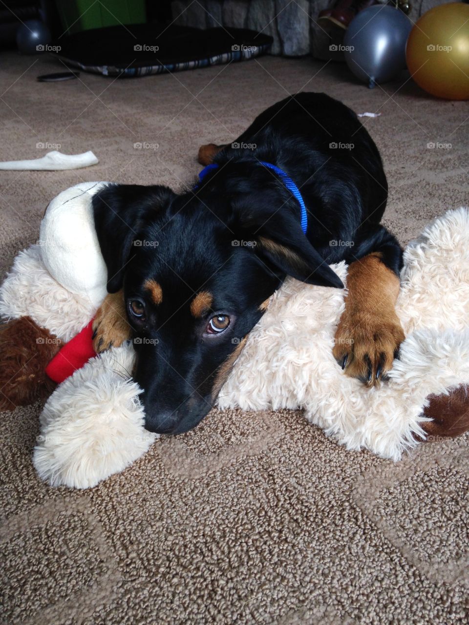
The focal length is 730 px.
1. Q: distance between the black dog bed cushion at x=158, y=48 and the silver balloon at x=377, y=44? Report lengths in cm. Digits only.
116.4
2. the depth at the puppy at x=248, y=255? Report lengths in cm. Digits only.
87.2
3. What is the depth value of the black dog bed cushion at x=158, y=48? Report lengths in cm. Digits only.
300.2
